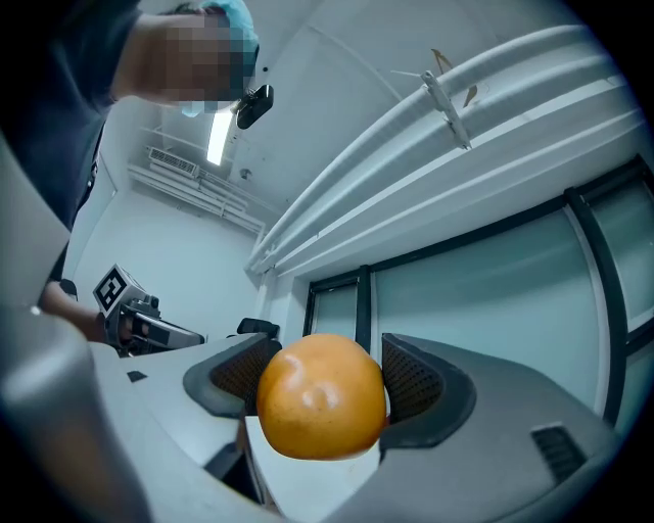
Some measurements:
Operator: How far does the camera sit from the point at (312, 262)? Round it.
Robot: 6 ft.
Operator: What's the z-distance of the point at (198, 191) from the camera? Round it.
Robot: 6 ft.
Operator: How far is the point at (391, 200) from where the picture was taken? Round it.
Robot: 3 ft.
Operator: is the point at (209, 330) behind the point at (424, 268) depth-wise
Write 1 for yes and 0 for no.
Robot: 1
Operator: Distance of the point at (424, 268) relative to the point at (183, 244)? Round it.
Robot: 11 ft.
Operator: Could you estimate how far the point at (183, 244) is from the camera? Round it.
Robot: 6 ft.
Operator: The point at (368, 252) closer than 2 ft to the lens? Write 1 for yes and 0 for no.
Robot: 0
